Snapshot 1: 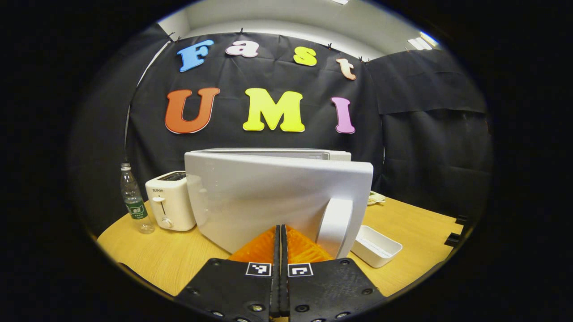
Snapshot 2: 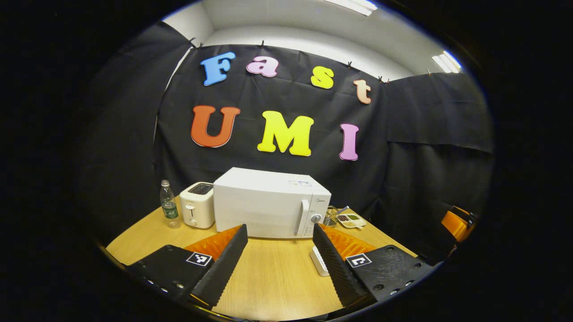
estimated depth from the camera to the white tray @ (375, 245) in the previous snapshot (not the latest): 236mm
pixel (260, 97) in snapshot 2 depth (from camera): 809mm
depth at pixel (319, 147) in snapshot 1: 796mm
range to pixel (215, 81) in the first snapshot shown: 609mm
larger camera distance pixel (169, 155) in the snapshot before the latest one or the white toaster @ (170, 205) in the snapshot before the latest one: pixel (169, 155) in the snapshot before the latest one
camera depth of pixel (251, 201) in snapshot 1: 162mm
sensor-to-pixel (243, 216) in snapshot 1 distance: 173mm
